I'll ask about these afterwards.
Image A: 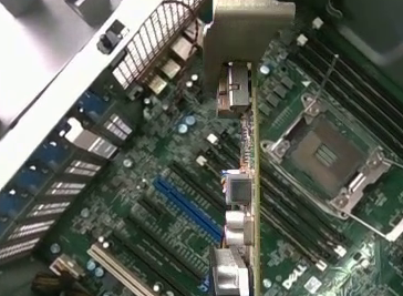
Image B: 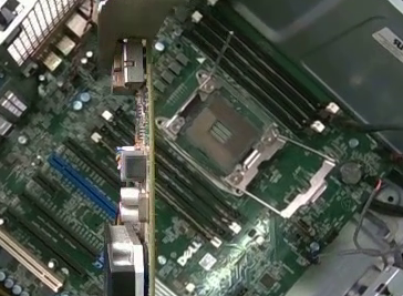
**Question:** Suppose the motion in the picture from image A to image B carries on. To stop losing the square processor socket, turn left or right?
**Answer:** left

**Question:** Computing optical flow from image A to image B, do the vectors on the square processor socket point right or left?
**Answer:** left

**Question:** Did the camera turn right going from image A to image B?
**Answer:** yes

